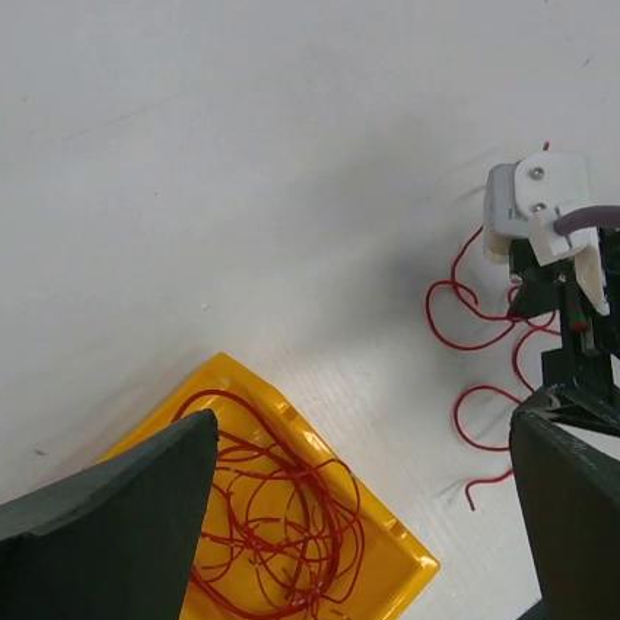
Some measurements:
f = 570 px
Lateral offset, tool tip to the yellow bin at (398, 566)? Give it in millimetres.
Right by 19 millimeters
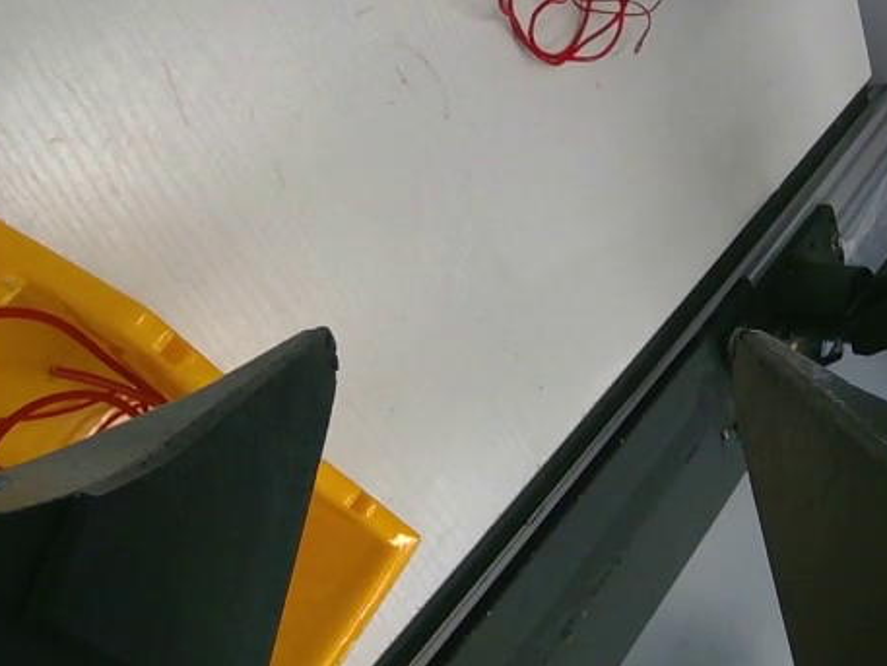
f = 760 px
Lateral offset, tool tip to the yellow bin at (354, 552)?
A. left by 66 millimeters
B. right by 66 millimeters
A
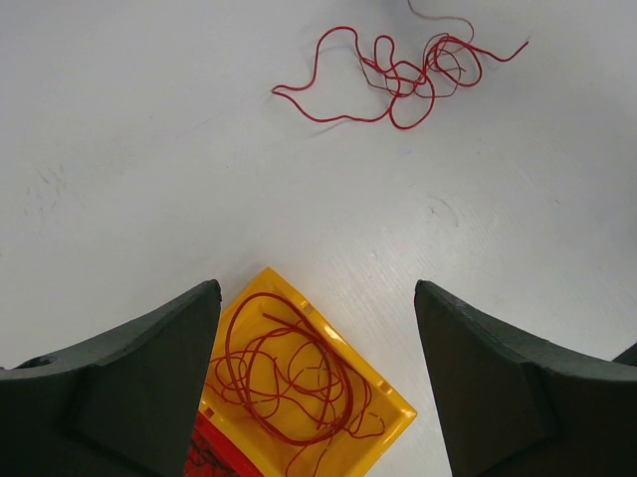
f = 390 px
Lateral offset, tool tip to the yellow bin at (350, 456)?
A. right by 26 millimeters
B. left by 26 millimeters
A
